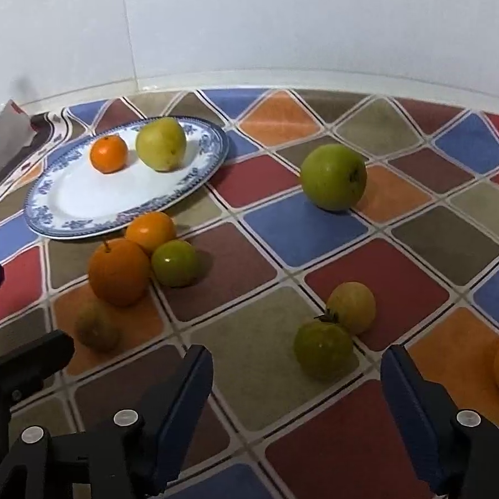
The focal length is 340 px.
Input: What's the minimum gripper opening that fits around the green apple at (333, 171)? Tell me briefly.
Output: Around 48 mm across.
Input: If I drew a straight line from the green apple at (333, 171) to the orange fruit at (117, 265), how long would it be? Answer in a sentence.
Output: I'd say 152 mm.
Input: Who's closer to the camera, the green apple at (333, 171) or the orange fruit at (117, 265)? Answer in a sentence.
Output: The orange fruit is closer to the camera.
